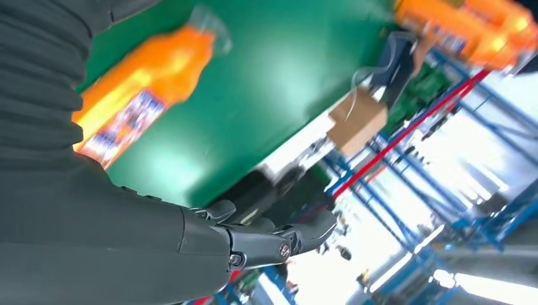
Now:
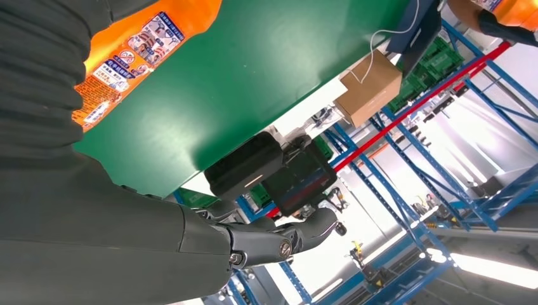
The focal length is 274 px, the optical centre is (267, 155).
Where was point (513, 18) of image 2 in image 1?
[479, 58]
